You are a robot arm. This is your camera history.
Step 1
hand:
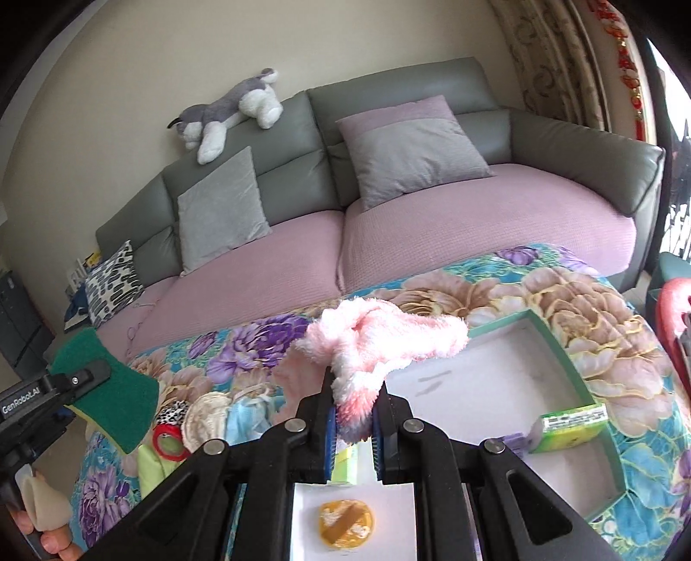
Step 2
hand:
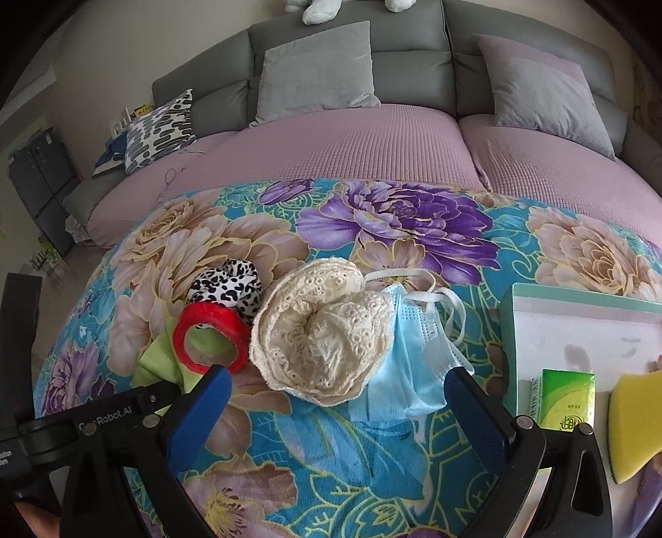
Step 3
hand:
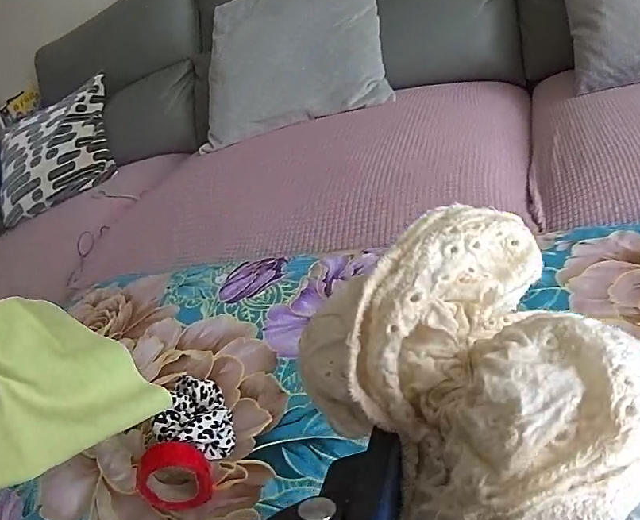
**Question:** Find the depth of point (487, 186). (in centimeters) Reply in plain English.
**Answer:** The depth is 52 cm.

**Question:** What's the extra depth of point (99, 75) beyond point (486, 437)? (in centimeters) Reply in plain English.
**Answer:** Around 118 cm, I think.

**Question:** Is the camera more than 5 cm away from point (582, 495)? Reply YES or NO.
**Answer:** YES

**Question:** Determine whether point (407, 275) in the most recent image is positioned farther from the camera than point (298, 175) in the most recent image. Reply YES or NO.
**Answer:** NO

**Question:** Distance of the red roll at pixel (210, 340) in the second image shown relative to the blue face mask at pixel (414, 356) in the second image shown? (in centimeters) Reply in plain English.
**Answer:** Close to 14 cm.

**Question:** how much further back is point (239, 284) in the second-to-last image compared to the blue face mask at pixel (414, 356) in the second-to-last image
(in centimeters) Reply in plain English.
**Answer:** Point (239, 284) in the second-to-last image is 4 cm farther back.

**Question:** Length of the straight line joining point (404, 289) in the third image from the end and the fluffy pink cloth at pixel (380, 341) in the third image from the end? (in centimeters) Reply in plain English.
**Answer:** Approximately 29 cm.

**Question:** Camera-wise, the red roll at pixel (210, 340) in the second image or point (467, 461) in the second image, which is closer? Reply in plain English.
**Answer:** Point (467, 461) in the second image is in front.

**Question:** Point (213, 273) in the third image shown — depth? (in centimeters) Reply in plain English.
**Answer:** It's 54 cm away.

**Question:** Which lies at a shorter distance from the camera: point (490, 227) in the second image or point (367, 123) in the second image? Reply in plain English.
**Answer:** Should be point (490, 227) in the second image.

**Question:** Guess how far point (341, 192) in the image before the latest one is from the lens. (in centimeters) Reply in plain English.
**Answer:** The depth is 30 cm.

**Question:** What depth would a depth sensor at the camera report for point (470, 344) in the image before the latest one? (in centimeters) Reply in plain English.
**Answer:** I'd estimate 15 cm.

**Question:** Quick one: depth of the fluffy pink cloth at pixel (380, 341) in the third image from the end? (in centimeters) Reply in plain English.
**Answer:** Approximately 11 cm.

